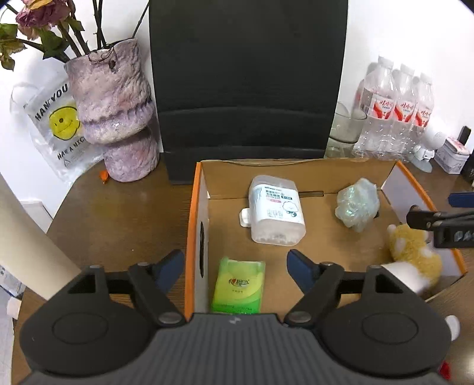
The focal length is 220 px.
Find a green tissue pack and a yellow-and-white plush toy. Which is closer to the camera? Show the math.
Green tissue pack: pixel (238, 286), depth: about 21.7 cm
Yellow-and-white plush toy: pixel (415, 255), depth: about 19.7 cm
Depths: 19.7 < 21.7
Closer to the camera: yellow-and-white plush toy
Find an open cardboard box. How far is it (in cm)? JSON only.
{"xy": [296, 174], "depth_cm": 31.0}
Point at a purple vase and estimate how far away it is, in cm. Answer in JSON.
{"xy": [117, 118], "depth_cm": 27.2}
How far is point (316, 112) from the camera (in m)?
0.280
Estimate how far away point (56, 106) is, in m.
0.276
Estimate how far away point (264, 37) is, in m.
0.216
